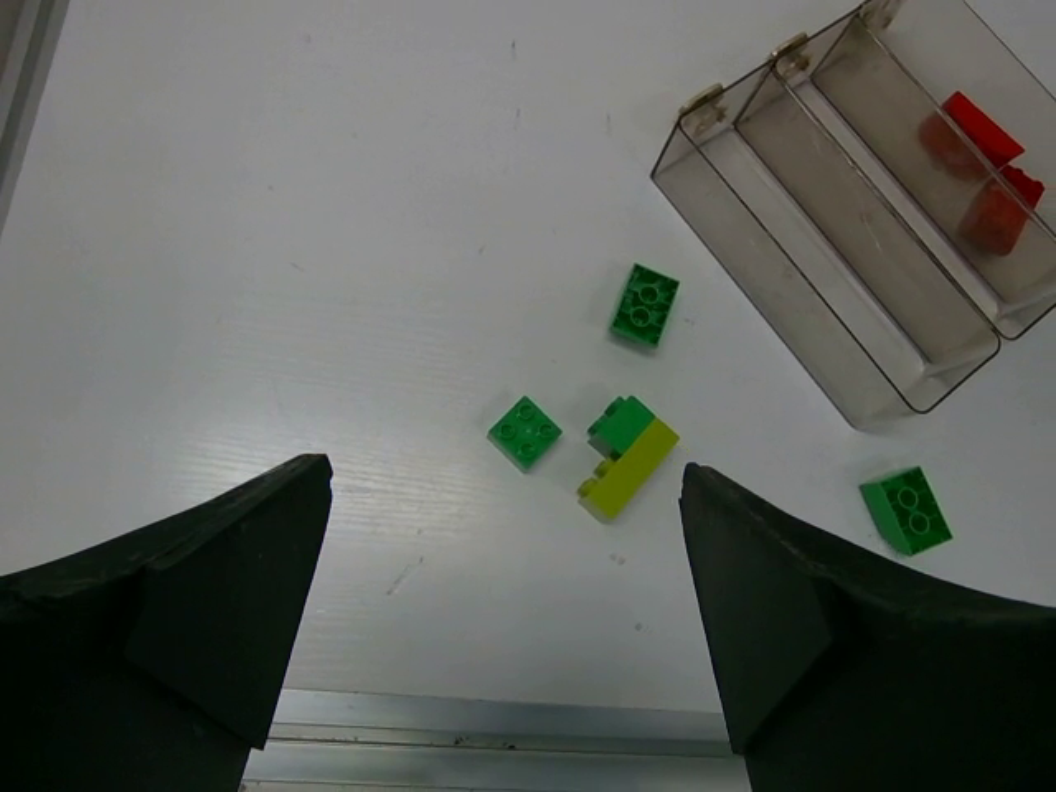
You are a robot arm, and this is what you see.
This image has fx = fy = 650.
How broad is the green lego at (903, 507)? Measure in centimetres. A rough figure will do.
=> Around 4 cm, I'd say.
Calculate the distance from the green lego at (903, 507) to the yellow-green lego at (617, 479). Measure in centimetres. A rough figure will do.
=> Straight line: 18 cm.
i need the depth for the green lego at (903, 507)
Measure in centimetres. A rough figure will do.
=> It's 39 cm away.
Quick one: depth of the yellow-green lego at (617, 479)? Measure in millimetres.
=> About 366 mm.
